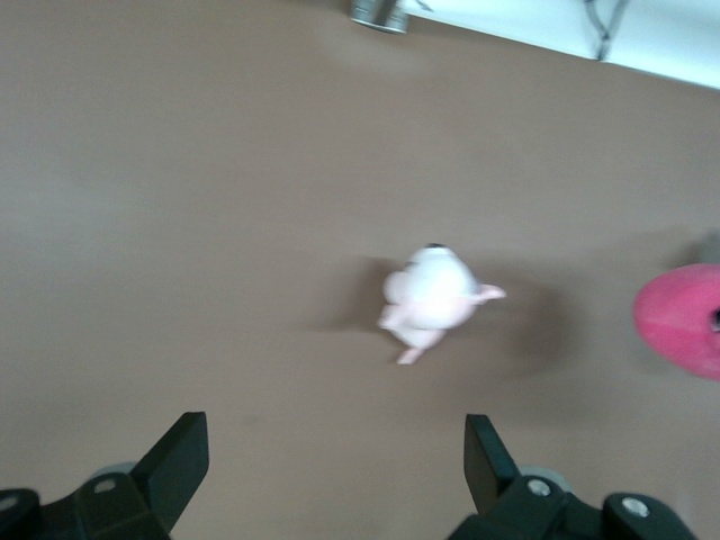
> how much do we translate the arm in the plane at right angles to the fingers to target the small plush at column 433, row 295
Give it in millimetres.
Right: 98 millimetres, then up: 2 millimetres
